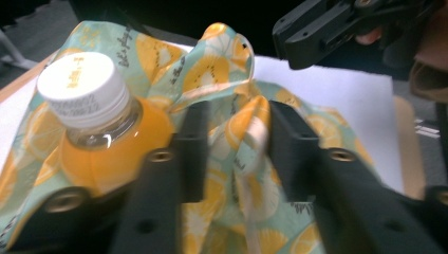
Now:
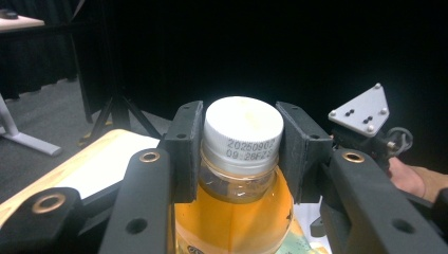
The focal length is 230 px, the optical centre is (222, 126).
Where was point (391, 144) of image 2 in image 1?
moved
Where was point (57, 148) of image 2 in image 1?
hidden
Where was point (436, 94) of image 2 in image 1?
out of view
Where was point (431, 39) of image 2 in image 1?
out of view
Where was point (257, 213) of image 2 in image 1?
moved
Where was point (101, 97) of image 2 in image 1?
[94, 11]
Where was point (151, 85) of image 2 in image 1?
out of view
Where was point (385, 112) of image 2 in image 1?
moved
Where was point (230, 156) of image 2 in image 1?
moved
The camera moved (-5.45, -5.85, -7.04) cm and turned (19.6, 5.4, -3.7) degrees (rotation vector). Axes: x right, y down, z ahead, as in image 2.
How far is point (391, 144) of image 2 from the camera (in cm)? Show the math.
In image 1: it moved, so can't triangulate
Depth by eye ≈ 25.3 cm
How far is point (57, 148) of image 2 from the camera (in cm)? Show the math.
In image 1: hidden, so can't triangulate
Depth by eye ≈ 134.5 cm
